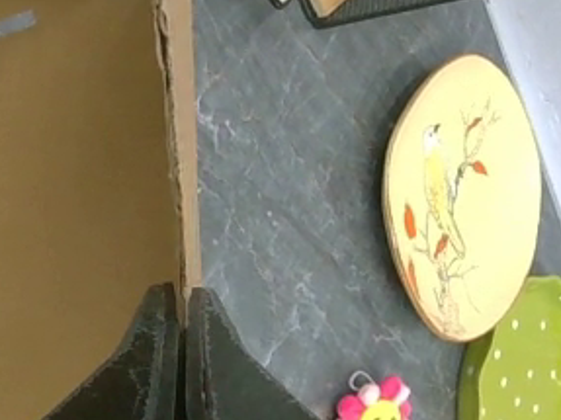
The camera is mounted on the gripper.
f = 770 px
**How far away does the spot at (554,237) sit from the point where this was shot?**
Roughly 73.0 centimetres

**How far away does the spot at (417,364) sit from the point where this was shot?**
Roughly 56.0 centimetres

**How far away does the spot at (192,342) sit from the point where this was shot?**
Roughly 11.0 centimetres

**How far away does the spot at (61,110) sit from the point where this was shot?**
Roughly 20.4 centimetres

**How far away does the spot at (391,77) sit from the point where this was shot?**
Roughly 53.3 centimetres

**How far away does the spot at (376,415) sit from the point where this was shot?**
Roughly 49.2 centimetres

